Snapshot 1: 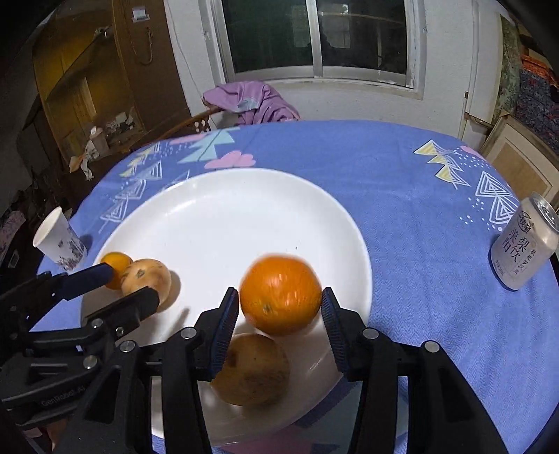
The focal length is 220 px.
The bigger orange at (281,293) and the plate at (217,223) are 13.6cm apart.
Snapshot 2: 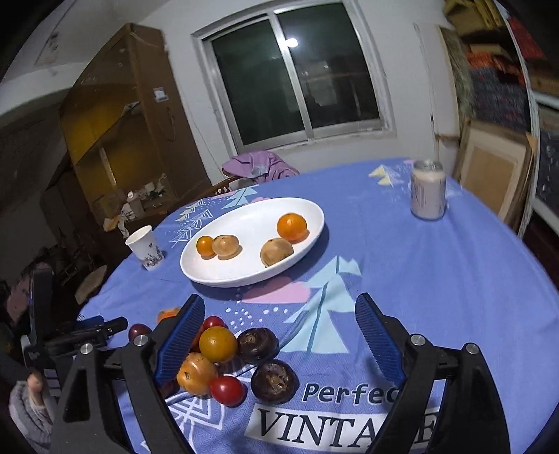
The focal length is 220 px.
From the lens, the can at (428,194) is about 27.8cm away.
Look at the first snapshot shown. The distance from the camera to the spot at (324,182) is 25.3cm.
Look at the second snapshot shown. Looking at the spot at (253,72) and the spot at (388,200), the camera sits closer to the spot at (388,200).
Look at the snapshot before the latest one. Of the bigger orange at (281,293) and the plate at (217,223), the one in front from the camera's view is the bigger orange.
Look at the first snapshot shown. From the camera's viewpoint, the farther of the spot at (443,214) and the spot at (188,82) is the spot at (188,82).
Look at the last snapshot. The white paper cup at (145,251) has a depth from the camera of 39.9cm.
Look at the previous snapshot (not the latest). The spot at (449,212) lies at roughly 19.8cm from the camera.
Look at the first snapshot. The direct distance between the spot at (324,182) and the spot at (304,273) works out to 17.0cm.
